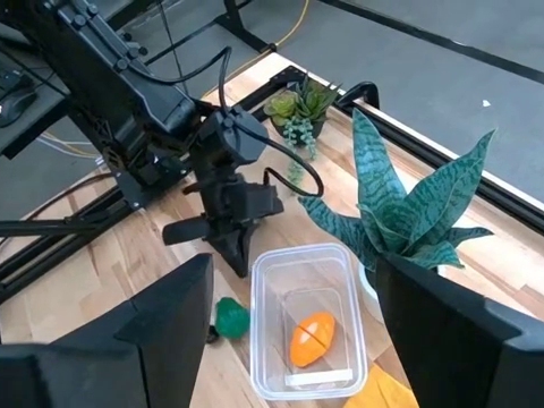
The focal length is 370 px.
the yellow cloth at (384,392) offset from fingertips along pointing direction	8.4 in
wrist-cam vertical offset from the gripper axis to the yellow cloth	11.2 in down
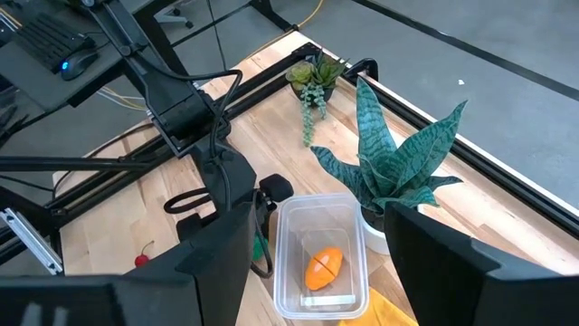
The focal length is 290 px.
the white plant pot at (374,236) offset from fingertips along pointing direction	10.3 in
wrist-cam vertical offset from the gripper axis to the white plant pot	7.5 in down
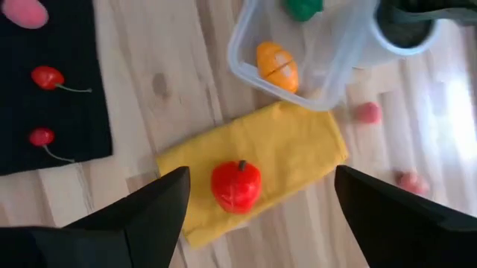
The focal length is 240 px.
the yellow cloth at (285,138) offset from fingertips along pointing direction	7.7 in
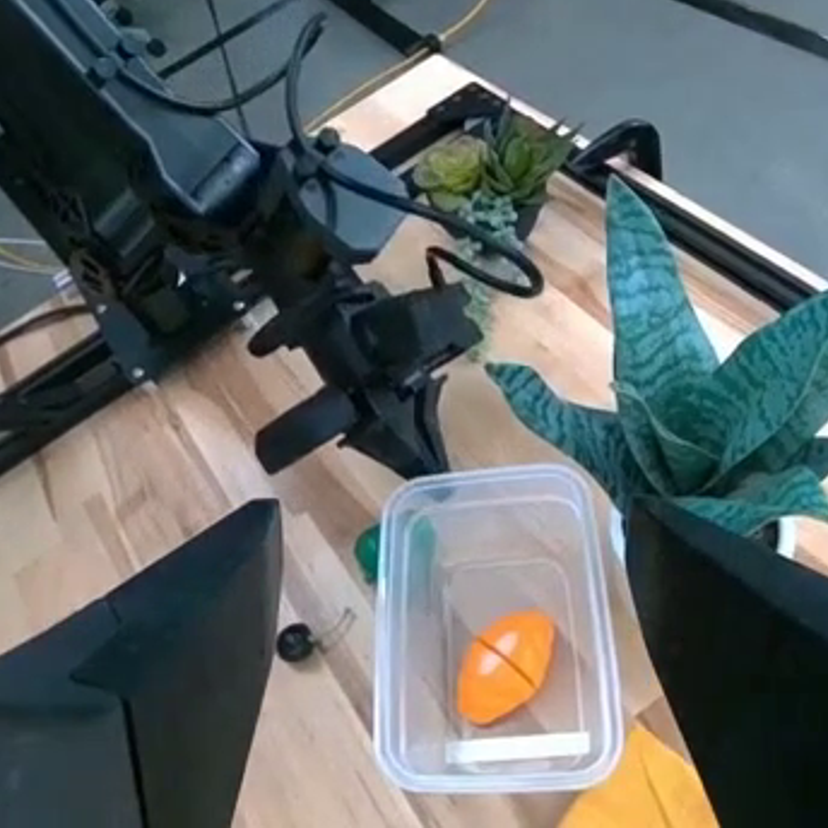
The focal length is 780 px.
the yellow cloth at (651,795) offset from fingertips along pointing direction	8.3 in
